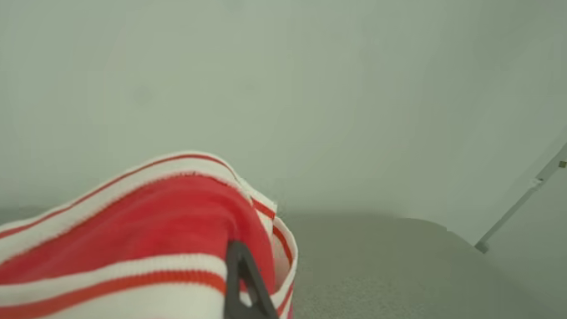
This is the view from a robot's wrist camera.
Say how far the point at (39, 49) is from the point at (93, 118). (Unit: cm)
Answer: About 7.5 cm apart.
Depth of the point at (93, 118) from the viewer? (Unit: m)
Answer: The depth is 0.392 m.
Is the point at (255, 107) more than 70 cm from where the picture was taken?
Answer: no
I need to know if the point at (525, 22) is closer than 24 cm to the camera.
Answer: no
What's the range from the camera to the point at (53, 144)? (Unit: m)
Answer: Roughly 0.387 m from the viewpoint.
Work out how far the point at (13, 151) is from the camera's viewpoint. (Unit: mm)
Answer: Somewhere near 371 mm.
